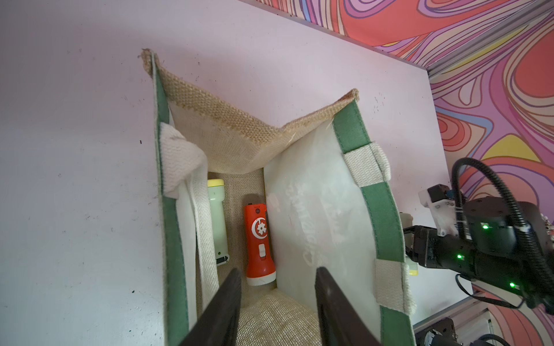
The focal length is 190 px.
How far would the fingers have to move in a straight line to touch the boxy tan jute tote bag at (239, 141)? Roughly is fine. Approx. 12 cm
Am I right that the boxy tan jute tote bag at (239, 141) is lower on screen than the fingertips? No
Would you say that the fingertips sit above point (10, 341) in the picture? Yes
